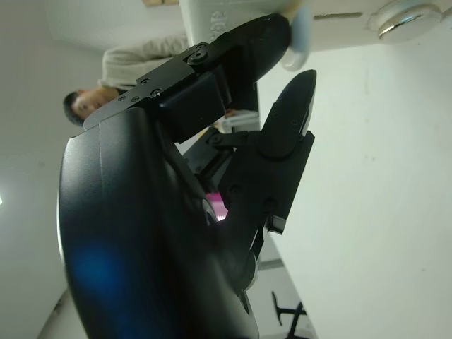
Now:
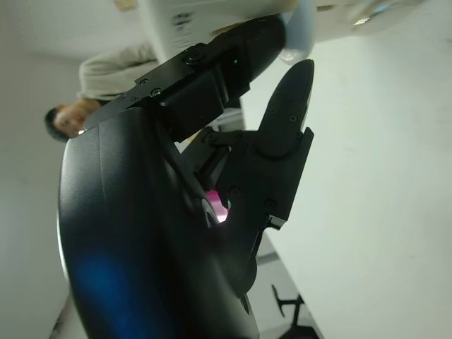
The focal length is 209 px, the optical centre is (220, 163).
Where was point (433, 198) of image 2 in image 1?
out of view
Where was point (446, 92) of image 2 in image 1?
out of view
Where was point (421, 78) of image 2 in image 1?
out of view
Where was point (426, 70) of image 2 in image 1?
out of view
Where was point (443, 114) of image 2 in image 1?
out of view
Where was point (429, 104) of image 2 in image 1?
out of view
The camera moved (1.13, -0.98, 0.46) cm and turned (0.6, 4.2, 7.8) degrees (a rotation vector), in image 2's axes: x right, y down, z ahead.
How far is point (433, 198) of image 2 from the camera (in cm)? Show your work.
Same point in image 1: out of view, so can't triangulate
Depth by eye ≈ 14.1 cm
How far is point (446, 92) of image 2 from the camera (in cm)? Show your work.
Same point in image 1: out of view, so can't triangulate
Depth by eye ≈ 11.3 cm
